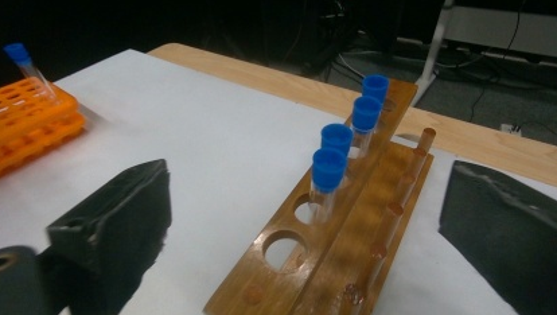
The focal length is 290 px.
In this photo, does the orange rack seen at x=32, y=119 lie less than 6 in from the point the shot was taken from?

no

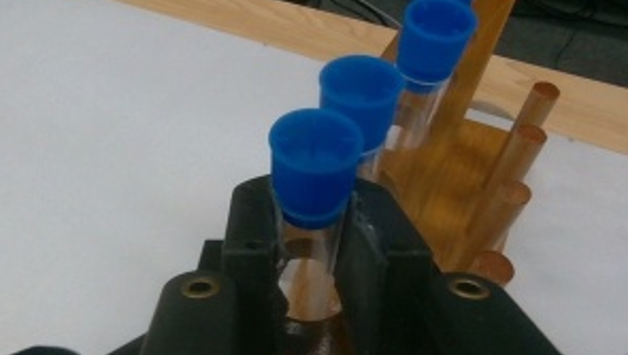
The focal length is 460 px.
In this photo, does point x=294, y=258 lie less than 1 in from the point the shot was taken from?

no

